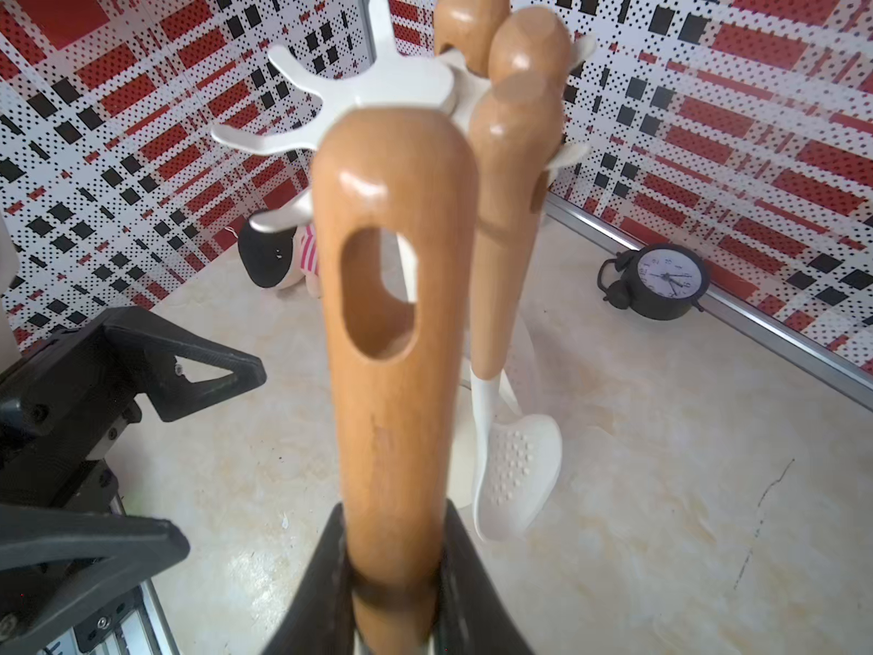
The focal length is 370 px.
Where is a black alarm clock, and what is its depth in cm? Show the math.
Location: (661, 285)
Endpoints: (653, 245), (653, 319)
Size in the image = 319 - 245 = 74 px
True size ~ 9.0 cm
Distance = focal length * true size / size in the image = 370 * 9.0 / 74 = 45.0 cm
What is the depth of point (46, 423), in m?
0.16
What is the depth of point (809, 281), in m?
0.43
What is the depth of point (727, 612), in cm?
34.2
